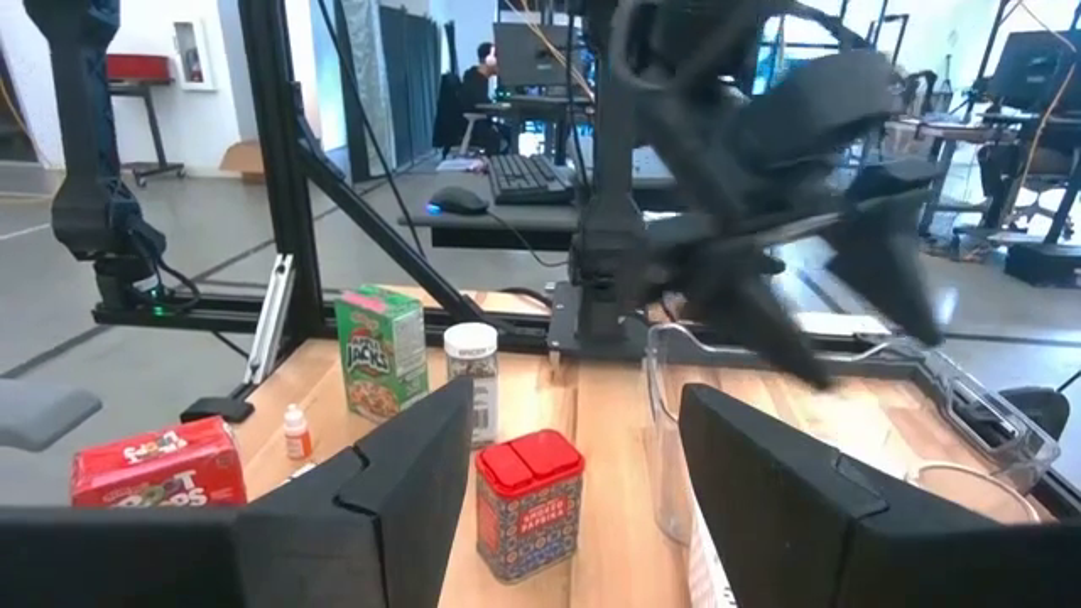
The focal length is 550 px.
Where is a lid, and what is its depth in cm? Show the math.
Position in the image: (534, 461)
Edges: (486, 477), (575, 447)
Size in the image = √((575 - 486)² + (477 - 447)²) = 94 px
True size ≈ 6.3 cm
Depth = focal length · true size / size in the image = 550 · 6.3 / 94 = 36.9 cm
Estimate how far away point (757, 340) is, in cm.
25.7
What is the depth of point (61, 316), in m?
2.627
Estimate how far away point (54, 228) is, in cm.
62.9
